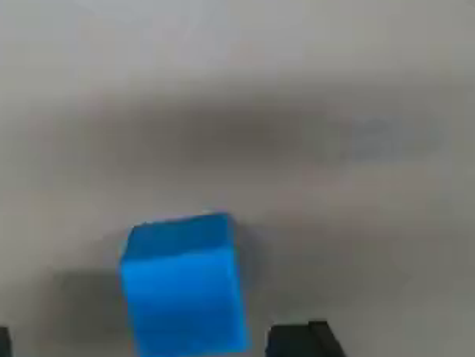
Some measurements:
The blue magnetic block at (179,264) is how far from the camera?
~17.7 cm.
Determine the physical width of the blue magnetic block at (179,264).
~3.3 cm.
